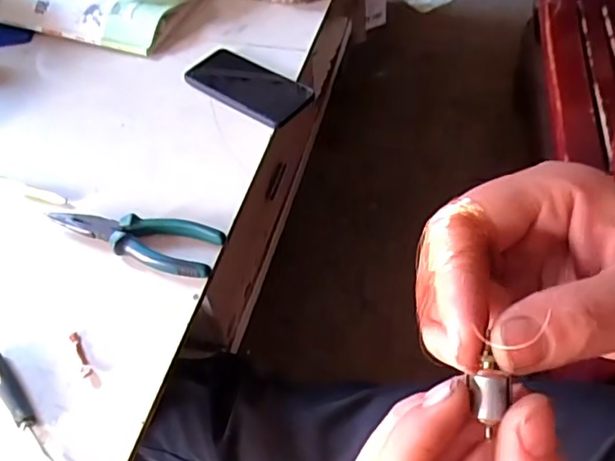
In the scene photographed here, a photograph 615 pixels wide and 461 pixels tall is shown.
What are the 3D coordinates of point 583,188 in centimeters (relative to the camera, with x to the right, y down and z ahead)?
(9.1, -1.4, 18.9)

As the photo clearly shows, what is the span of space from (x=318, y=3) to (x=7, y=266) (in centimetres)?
51.7

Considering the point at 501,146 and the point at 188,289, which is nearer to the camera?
the point at 188,289

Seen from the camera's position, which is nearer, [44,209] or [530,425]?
[530,425]

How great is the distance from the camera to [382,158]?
1153 mm

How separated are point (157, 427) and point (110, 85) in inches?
16.05

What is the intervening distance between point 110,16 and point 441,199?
2.227ft

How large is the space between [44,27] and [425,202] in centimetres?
71.0

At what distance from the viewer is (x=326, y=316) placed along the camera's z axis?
3.268 feet

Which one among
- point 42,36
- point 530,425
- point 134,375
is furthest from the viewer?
point 42,36

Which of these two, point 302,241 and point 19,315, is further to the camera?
point 302,241

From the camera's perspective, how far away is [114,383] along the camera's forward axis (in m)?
0.478

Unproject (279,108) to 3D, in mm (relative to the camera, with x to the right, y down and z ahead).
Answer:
(-31, -137, 649)

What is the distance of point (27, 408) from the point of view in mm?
458

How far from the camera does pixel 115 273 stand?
21.34 inches

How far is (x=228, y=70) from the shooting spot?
70.2cm

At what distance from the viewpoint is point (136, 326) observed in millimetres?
508

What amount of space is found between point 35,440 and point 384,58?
121.8cm

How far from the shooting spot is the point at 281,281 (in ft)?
3.289

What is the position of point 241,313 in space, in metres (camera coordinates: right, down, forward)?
(-0.104, 0.130, 0.898)

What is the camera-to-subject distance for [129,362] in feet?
1.601

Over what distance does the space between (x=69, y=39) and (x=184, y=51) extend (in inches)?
6.19

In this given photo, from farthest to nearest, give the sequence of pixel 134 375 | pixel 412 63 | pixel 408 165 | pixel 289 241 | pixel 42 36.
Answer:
pixel 412 63, pixel 408 165, pixel 289 241, pixel 42 36, pixel 134 375
